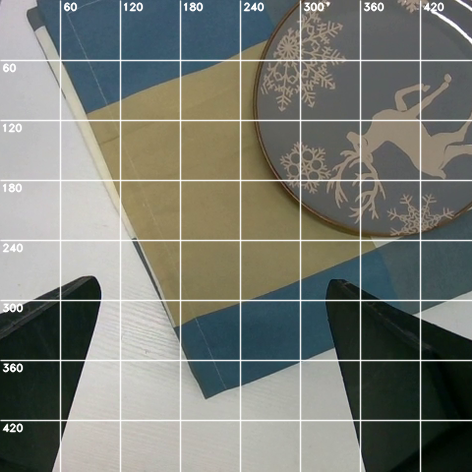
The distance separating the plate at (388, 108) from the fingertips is 25 centimetres.
